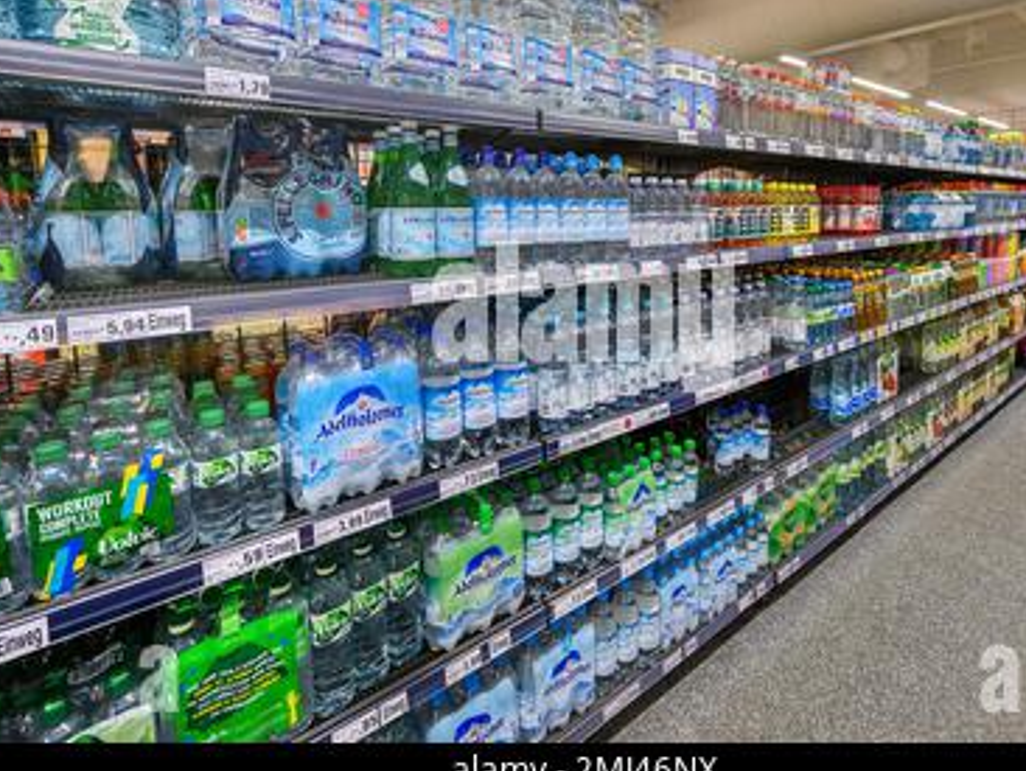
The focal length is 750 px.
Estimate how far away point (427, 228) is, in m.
1.383
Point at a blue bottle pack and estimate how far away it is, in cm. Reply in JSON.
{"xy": [292, 203], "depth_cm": 128.0}
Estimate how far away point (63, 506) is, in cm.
104.0
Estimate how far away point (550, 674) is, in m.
1.670
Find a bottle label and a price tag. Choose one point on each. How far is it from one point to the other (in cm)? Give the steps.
Bottle label: at (99, 525), depth ≈ 106.6 cm
Price tag: at (127, 326), depth ≈ 101.6 cm
Difference in the image plane ≈ 29.1 cm
Depth difference = 106.6 - 101.6 = 5.0 cm
Distance = √(difference in the image plane² + depth difference²) = √(29.1² + 5.0²) = 29.5 cm
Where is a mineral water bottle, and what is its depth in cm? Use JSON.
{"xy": [483, 23], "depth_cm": 145.7}
